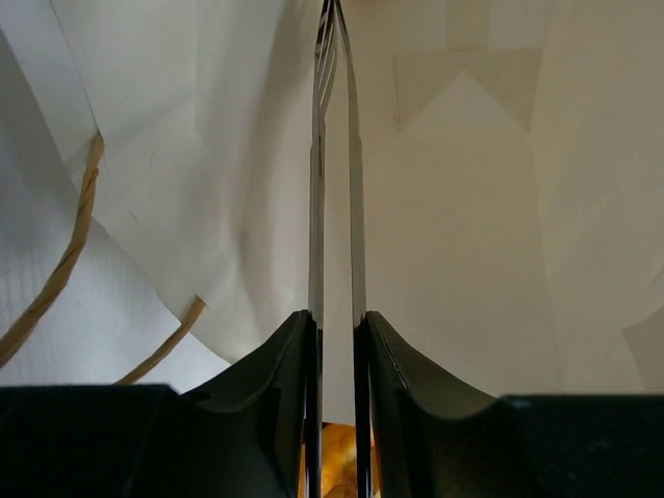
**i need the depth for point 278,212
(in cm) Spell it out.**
twenty-seven centimetres

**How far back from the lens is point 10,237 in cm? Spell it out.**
fifteen centimetres

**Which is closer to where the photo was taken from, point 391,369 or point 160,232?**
point 391,369

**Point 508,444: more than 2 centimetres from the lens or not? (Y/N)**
Y

